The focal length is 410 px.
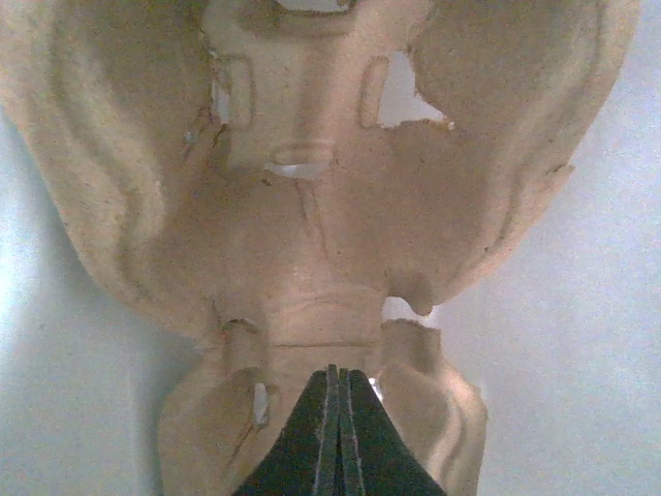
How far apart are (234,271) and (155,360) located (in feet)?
0.208

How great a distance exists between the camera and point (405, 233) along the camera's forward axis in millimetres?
108

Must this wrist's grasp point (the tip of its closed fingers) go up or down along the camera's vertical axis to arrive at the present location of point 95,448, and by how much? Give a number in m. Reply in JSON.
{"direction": "down", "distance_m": 0.040}

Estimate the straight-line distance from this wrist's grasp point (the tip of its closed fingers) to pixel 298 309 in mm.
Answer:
23

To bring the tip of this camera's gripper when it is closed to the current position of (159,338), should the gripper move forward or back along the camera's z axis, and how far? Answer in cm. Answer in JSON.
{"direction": "forward", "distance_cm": 4.4}

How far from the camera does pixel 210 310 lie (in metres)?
0.103

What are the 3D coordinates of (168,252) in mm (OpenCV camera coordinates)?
(-36, 1, 92)

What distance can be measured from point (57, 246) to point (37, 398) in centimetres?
5.1

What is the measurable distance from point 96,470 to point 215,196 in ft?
0.401

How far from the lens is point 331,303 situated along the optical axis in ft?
0.349

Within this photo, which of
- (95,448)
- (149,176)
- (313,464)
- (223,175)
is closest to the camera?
(313,464)

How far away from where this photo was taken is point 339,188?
10.5 centimetres

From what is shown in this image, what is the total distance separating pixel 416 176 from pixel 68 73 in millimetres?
78

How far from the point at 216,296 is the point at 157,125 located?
44 mm

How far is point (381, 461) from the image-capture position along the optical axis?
0.190 ft

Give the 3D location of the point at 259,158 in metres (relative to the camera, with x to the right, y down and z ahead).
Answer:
(-0.016, -0.022, 0.100)

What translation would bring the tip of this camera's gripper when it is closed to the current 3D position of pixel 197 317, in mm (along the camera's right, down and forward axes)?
(-35, -16, 6)

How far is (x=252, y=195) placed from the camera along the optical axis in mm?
101

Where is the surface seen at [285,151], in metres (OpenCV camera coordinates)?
(-0.010, -0.024, 0.099)

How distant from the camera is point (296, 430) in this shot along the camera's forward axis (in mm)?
66

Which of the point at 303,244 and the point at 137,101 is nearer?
the point at 137,101

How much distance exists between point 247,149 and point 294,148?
0.012 m

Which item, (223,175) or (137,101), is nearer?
(137,101)

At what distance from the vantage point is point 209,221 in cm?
9.8

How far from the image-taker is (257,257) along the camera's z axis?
102mm

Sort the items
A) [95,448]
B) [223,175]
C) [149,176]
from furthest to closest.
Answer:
[95,448] > [223,175] > [149,176]

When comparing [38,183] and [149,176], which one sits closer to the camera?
[149,176]
